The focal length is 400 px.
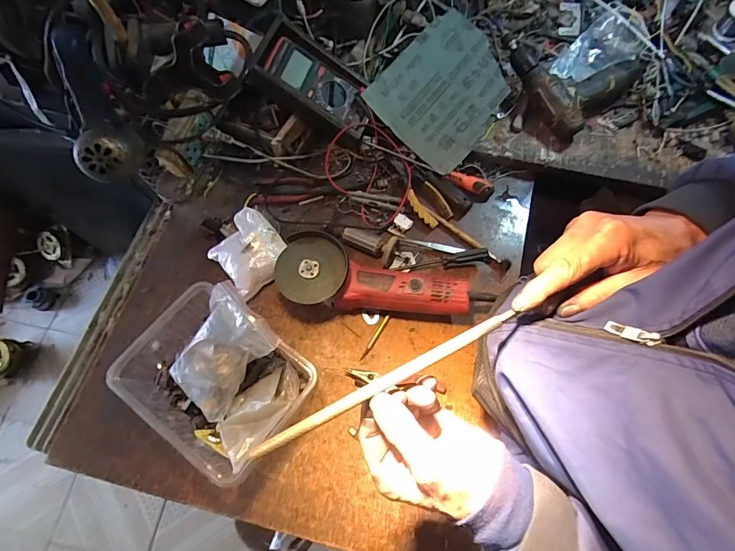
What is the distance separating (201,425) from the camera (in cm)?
53.1

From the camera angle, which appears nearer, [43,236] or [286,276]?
[286,276]

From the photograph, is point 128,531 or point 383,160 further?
point 128,531

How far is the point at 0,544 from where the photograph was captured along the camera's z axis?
1.168m

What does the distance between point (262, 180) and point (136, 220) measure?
571 millimetres

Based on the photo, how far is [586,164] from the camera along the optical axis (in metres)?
0.696

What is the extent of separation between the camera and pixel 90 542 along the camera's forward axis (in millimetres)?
1169

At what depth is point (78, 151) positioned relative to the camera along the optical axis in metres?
0.434

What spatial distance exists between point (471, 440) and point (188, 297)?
39.8 cm

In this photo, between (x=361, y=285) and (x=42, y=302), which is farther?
(x=42, y=302)

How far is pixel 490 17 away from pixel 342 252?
614mm

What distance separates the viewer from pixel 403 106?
69.6cm

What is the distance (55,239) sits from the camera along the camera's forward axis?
4.736 feet

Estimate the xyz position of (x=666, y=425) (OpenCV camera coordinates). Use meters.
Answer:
(0.174, 0.087, 0.223)

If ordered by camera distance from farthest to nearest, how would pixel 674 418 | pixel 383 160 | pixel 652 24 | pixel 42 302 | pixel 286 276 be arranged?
1. pixel 42 302
2. pixel 652 24
3. pixel 383 160
4. pixel 286 276
5. pixel 674 418

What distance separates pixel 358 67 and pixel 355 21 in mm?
141

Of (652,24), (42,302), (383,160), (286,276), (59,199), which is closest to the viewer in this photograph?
(286,276)

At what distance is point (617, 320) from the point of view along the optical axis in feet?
0.933

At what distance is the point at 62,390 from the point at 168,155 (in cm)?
37.5

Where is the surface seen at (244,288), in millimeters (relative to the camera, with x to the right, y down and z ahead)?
(-182, 20, 593)

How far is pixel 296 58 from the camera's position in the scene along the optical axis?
0.653 meters

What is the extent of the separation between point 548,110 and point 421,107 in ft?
0.722

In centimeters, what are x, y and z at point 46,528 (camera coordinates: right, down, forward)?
(-95.1, 75.2, 118.3)
